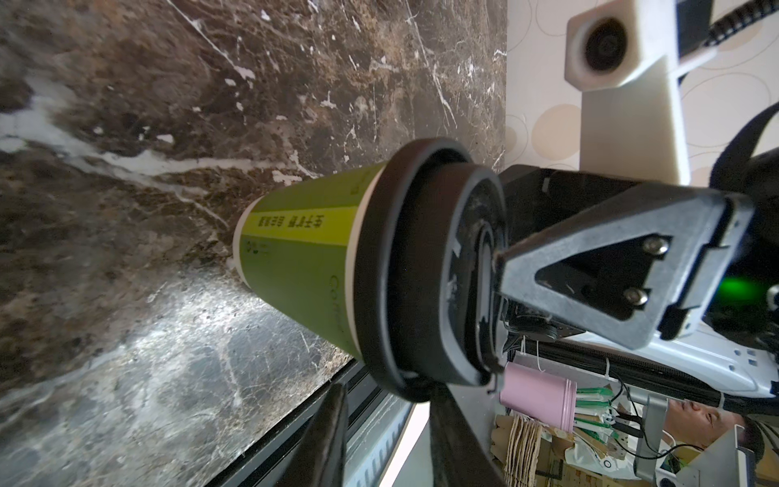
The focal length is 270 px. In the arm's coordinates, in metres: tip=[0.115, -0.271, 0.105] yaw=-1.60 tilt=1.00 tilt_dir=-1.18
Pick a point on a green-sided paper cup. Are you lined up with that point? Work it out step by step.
Green-sided paper cup: pixel (303, 261)
Spot straight below the gripper: (241, 328)
Gap right in the picture ≈ -0.012 m (measured parallel to the ground, though from here the point appears right of the landing spot)
Gap up in the picture ≈ 0.045 m
Picture right, in the arm's axes = (cos(yaw), sin(yaw)) = (cos(-1.60), sin(-1.60)) = (-0.029, -1.000)
Picture up, in the arm's axes = (-sin(yaw), cos(yaw)) = (1.000, -0.029)
Move = gap right * picture right + gap up * picture up = -0.012 * (-0.029, -1.000) + 0.045 * (1.000, -0.029) = (0.045, 0.011) m
Goal = tip + move = (0.115, -0.271) + (0.045, 0.011) = (0.160, -0.260) m
Length of the move = sqrt(0.045^2 + 0.011^2) = 0.046 m
Lined up (within 0.02 m)? 0.046 >= 0.02, so no
